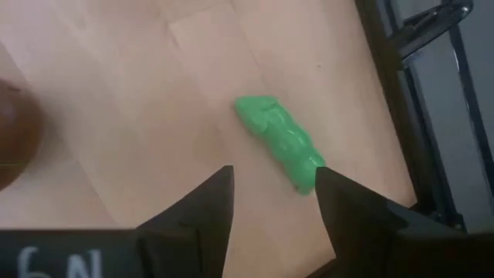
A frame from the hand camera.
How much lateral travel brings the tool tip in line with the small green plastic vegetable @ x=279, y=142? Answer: 1.2 centimeters right
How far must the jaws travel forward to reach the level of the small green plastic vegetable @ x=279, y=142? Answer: 6.3 centimeters
